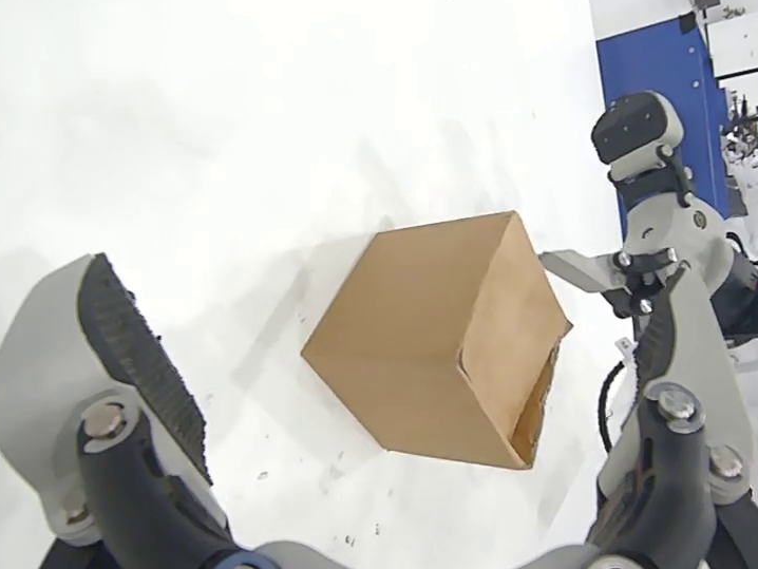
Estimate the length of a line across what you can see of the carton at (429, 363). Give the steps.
Actual span ≈ 11.7 cm
Opposite edges: (405, 453), (470, 218)
Apparent span = √((470 - 405)² + (453 - 218)²) = 244 px
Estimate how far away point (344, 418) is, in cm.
23.9
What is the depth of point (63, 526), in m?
0.072
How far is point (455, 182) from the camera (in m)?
0.344
